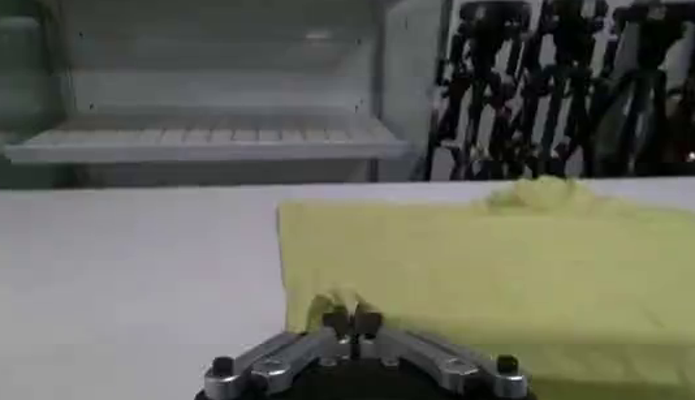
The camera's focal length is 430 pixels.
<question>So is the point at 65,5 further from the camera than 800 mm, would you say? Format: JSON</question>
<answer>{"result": true}</answer>
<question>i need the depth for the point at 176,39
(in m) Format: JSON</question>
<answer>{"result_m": 1.206}</answer>
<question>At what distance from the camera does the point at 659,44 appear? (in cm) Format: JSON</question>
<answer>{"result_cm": 128.5}</answer>
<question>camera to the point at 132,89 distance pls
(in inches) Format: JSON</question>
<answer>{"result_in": 48.2}</answer>
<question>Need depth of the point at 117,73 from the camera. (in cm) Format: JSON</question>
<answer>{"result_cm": 120.1}</answer>
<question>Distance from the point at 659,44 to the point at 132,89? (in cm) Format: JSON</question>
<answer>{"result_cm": 152.4}</answer>
